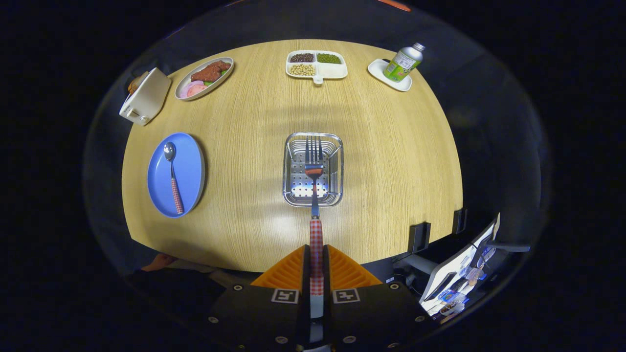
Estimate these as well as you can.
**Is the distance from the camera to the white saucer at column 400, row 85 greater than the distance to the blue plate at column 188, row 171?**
yes

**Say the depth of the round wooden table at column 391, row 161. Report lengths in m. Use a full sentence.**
The round wooden table at column 391, row 161 is at a depth of 0.30 m.

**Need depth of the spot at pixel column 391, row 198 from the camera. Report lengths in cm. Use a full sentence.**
The spot at pixel column 391, row 198 sits 29 cm from the camera.

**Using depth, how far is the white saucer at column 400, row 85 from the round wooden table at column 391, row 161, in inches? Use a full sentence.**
The Euclidean distance from the white saucer at column 400, row 85 to the round wooden table at column 391, row 161 measures 10 in.

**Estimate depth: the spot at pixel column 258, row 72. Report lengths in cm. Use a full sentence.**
From the viewpoint of this photo, the spot at pixel column 258, row 72 is 30 cm away.

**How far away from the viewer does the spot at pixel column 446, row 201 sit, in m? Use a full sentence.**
The camera sees the spot at pixel column 446, row 201 at a depth of 0.31 m.

